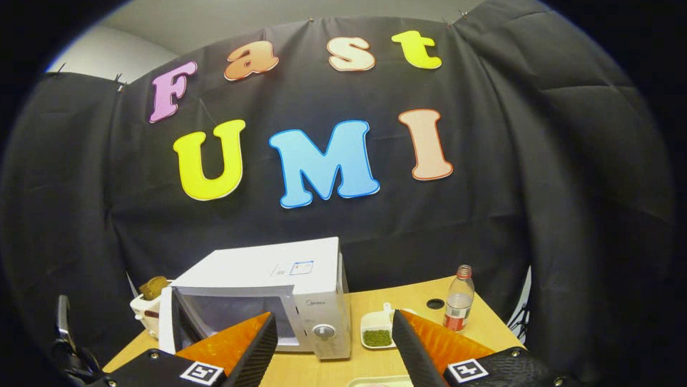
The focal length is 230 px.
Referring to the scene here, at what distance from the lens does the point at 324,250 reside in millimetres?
552

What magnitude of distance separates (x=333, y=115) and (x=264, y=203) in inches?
16.88

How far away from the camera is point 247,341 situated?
89 mm

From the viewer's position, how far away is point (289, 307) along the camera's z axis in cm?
38.0

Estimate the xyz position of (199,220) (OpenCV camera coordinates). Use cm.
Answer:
(-54.0, 10.2, 73.0)

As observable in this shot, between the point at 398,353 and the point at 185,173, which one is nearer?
the point at 398,353

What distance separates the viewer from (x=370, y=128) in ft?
2.550

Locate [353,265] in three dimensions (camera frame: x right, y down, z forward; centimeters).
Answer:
(3.8, 29.4, 78.2)

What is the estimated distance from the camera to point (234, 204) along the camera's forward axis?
0.749m

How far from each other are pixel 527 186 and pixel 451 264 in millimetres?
454

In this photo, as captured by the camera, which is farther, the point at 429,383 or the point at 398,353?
the point at 398,353

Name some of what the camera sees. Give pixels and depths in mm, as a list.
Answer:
- microwave (275, 279): 397 mm

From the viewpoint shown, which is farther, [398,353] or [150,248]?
[150,248]

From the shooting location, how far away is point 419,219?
0.788 metres

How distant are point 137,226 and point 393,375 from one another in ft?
3.631

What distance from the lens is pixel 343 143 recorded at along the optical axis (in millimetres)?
775

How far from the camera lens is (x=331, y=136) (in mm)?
773

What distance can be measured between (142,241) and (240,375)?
1028 millimetres
